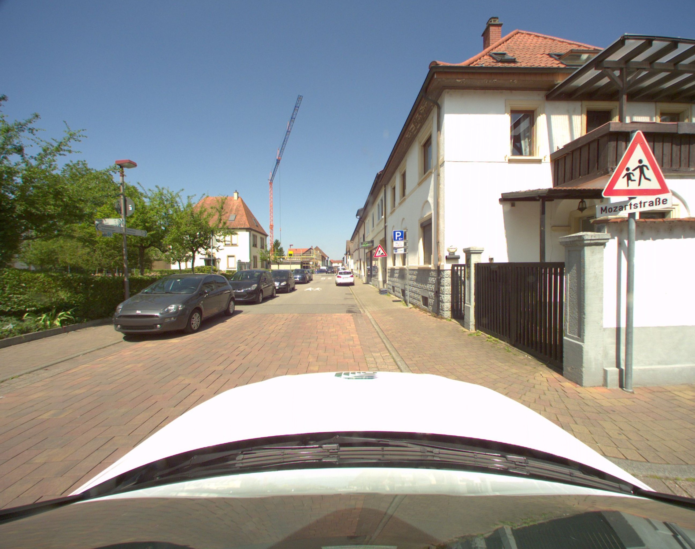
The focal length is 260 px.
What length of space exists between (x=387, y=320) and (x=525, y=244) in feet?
15.0

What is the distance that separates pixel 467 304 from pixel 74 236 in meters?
10.1

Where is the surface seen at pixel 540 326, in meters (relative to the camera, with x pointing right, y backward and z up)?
(2.96, -4.09, -0.84)

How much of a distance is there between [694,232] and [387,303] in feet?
28.6

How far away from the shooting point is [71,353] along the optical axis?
4.99m

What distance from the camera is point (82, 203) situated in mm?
6651

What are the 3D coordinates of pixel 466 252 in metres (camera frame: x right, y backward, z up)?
(2.67, -6.07, 0.47)

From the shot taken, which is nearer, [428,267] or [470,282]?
[470,282]

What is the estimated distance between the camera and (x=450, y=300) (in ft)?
24.5

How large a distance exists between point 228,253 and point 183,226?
99.9 ft

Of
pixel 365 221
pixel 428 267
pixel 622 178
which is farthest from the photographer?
pixel 365 221

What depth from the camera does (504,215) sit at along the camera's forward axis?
7.53 m

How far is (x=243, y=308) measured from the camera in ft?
35.7

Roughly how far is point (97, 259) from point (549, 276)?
2395 cm

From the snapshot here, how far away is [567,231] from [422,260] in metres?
4.29

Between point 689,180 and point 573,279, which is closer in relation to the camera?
point 573,279

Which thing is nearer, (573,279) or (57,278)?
(573,279)

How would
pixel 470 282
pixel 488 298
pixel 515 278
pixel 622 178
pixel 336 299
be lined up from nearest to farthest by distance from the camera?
pixel 622 178 < pixel 515 278 < pixel 488 298 < pixel 470 282 < pixel 336 299

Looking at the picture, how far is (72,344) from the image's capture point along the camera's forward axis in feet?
18.3

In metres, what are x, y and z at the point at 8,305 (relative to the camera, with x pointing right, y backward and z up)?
(-7.96, -6.01, -0.74)

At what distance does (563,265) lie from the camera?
3.44 metres

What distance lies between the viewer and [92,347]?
5413 millimetres

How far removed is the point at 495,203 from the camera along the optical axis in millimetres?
7515
